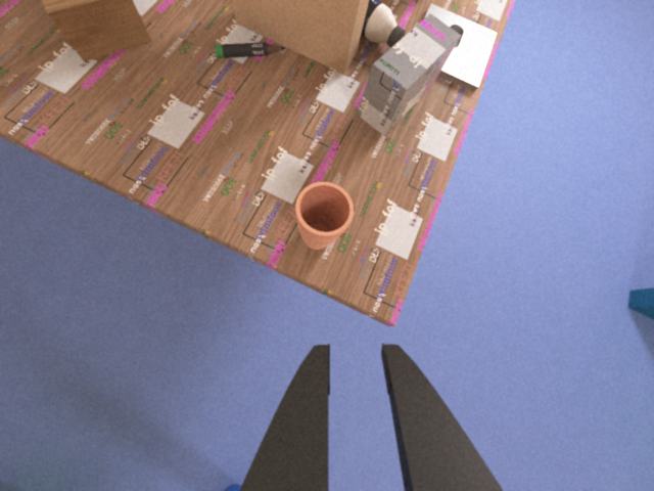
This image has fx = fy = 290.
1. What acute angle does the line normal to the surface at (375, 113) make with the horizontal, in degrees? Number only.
0
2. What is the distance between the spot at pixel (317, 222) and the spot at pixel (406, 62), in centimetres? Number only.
23
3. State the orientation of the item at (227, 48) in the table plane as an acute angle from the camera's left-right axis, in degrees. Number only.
12
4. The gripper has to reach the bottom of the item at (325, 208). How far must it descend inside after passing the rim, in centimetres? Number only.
9
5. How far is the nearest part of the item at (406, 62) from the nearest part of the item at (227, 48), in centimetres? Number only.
15
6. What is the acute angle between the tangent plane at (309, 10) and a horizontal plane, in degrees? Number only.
90
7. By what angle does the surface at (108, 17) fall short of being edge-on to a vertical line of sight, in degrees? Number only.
0
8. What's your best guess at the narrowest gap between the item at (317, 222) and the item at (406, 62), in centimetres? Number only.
16
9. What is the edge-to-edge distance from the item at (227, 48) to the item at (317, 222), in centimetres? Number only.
28
